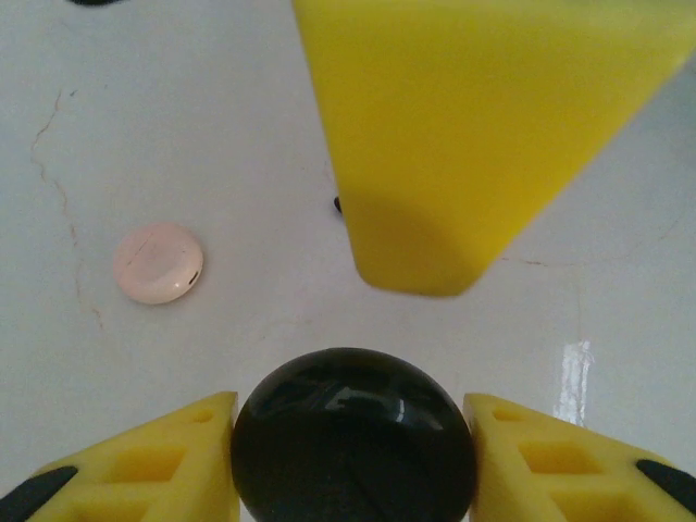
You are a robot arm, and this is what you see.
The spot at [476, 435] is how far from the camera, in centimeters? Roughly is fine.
Roughly 8 cm.
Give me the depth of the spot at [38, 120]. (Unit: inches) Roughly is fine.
Roughly 12 in.
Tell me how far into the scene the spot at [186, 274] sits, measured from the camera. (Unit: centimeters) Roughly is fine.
Roughly 24 cm.
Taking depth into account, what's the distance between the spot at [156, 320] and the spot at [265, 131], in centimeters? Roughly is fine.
Roughly 15 cm.
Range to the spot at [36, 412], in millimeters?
Roughly 217 mm.
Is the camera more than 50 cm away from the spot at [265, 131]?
No.
